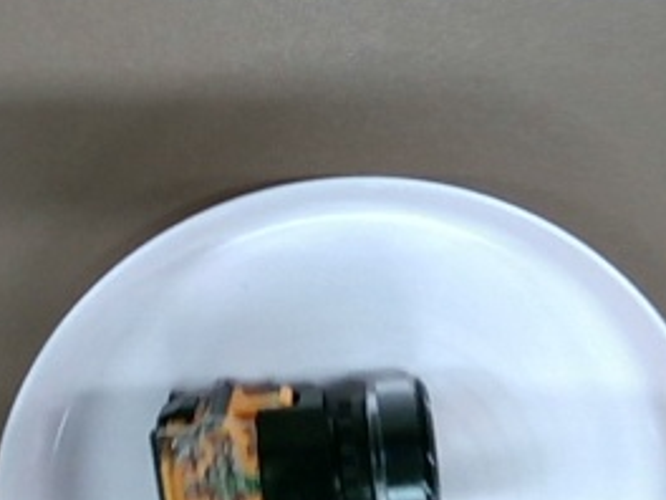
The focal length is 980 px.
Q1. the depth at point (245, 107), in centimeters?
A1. 24.5

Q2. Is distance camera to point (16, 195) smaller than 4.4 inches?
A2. No

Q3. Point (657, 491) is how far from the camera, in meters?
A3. 0.265

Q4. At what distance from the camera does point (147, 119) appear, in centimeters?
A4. 24.4

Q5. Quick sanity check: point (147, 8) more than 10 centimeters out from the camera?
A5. Yes

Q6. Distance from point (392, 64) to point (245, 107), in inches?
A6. 1.5

